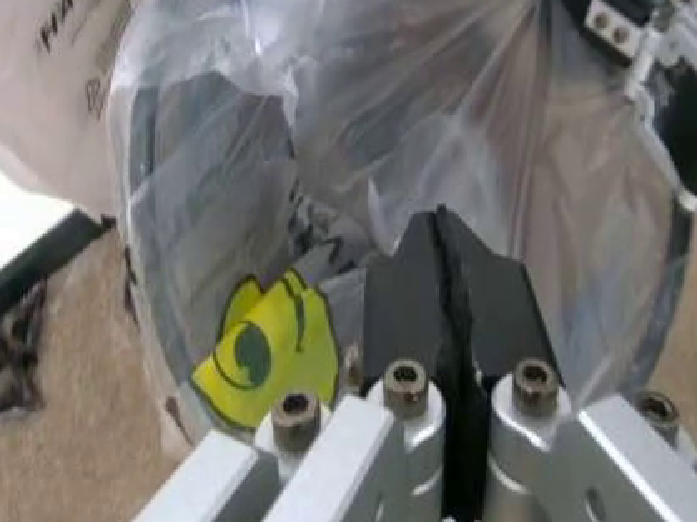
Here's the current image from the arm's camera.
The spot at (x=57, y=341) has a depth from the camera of 23.8in.
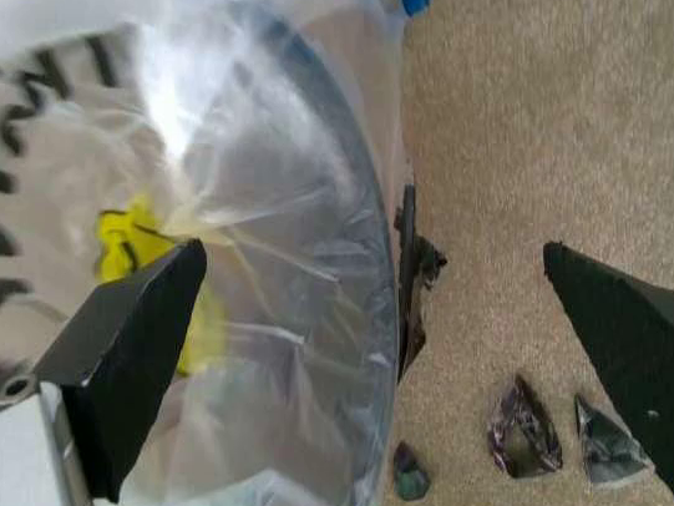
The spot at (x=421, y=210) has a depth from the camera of 15.6in.
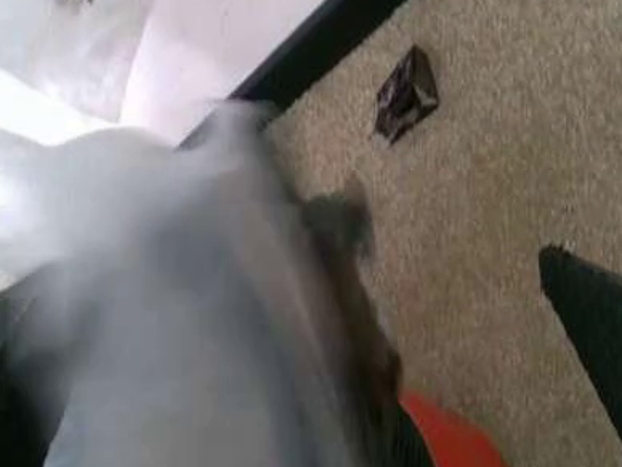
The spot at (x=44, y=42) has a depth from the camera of 11.8in.
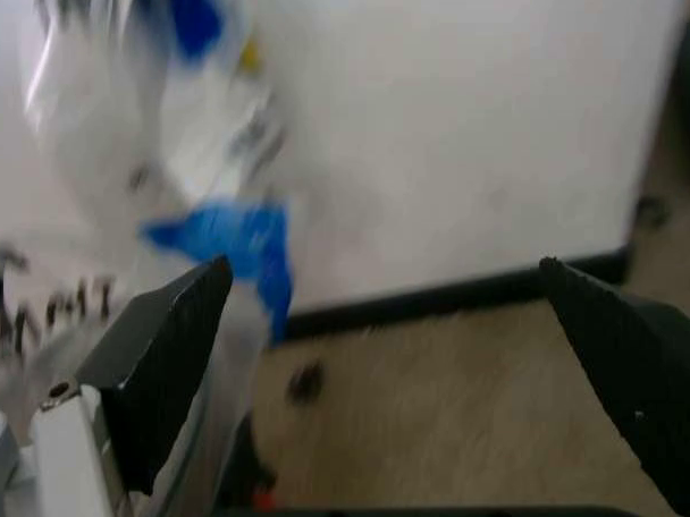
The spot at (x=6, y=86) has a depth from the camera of 17.5in.
